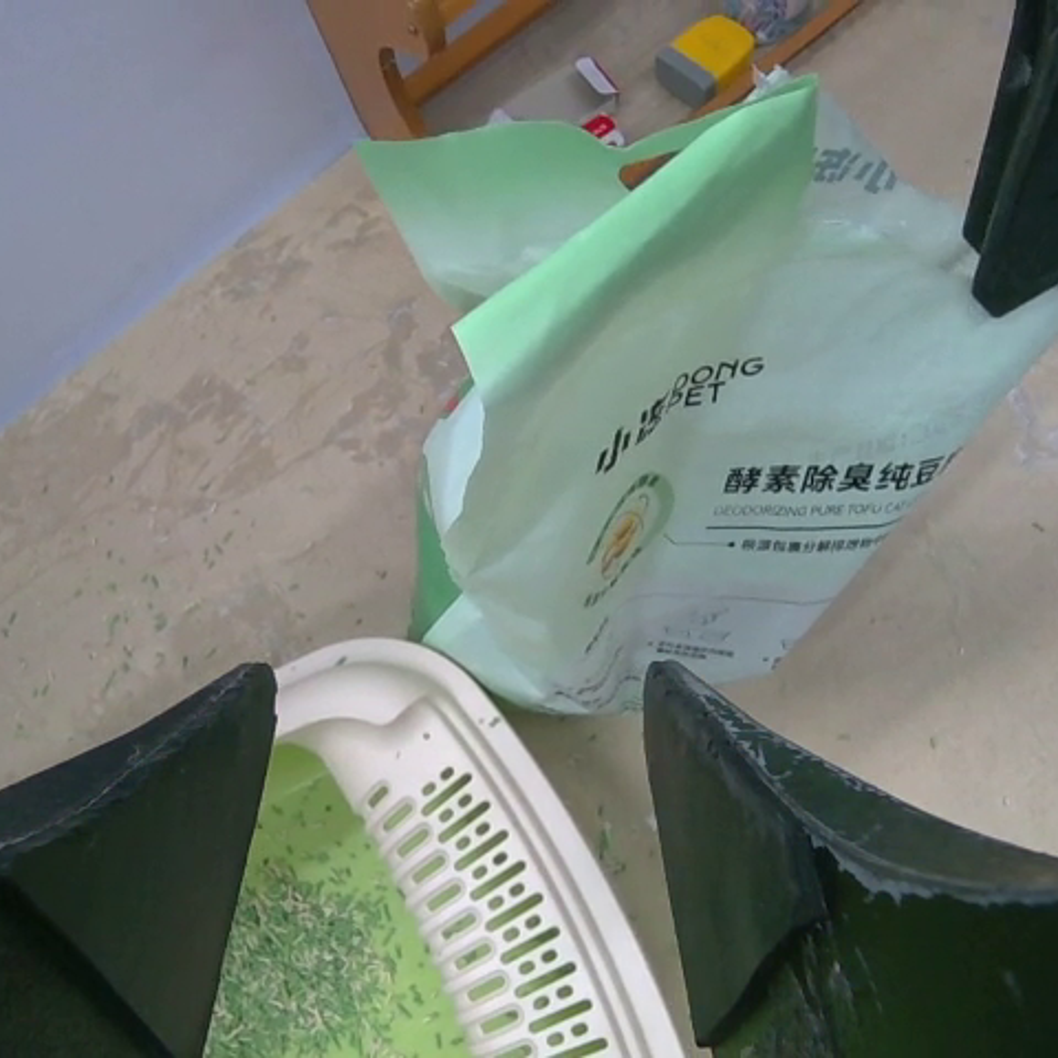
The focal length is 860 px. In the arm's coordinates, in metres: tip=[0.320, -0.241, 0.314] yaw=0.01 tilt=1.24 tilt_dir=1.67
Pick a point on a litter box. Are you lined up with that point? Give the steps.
Litter box: at (428, 891)
Spot straight below the gripper: (632, 818)
Offset right in the image ≈ -0.072 m
Offset up in the image ≈ -0.032 m
Image right, in the arm's axes = (cos(yaw), sin(yaw)) = (cos(0.01), sin(0.01)) = (1.000, 0.010)
Image up, in the arm's axes = (-sin(yaw), cos(yaw)) = (-0.010, 1.000)
Move = offset right * image right + offset up * image up = -0.072 * (1.000, 0.010) + (-0.032) * (-0.010, 1.000) = (-0.072, -0.033) m
Target = tip + move = (0.320, -0.241) + (-0.072, -0.033) = (0.248, -0.274) m
Length of the move = sqrt((-0.072)^2 + (-0.033)^2) = 0.079 m
Lined up (within 0.02 m)? 0.079 >= 0.02, so no
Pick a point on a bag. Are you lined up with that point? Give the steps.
Bag: at (737, 358)
Spot straight below the gripper: (632, 818)
Offset right in the image ≈ 0.058 m
Offset up in the image ≈ 0.105 m
Image right, in the arm's axes = (cos(yaw), sin(yaw)) = (cos(0.01), sin(0.01)) = (1.000, 0.010)
Image up, in the arm's axes = (-sin(yaw), cos(yaw)) = (-0.010, 1.000)
Move = offset right * image right + offset up * image up = 0.058 * (1.000, 0.010) + 0.105 * (-0.010, 1.000) = (0.057, 0.106) m
Target = tip + move = (0.320, -0.241) + (0.057, 0.106) = (0.377, -0.135) m
Length of the move = sqrt(0.057^2 + 0.106^2) = 0.120 m
Lined up (within 0.02 m)? 0.120 >= 0.02, so no
